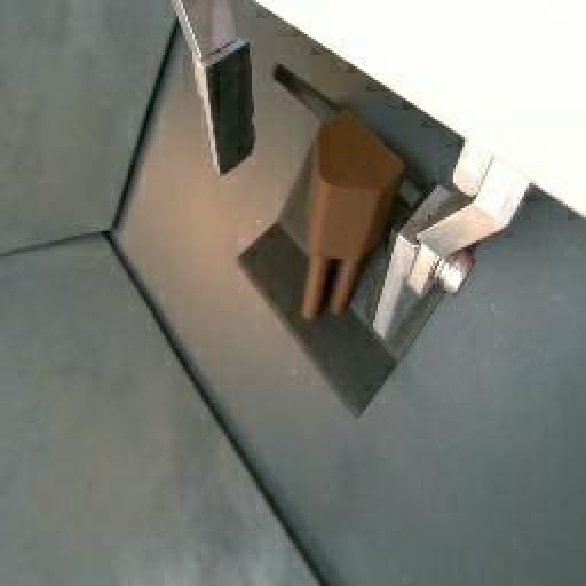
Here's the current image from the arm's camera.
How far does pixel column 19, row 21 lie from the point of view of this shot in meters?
0.309
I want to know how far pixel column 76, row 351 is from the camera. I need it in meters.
0.355
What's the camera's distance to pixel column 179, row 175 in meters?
0.339
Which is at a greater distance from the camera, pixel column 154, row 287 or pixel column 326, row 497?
pixel column 154, row 287
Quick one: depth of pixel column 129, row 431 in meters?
0.326
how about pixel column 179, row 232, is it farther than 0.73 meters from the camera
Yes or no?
No.
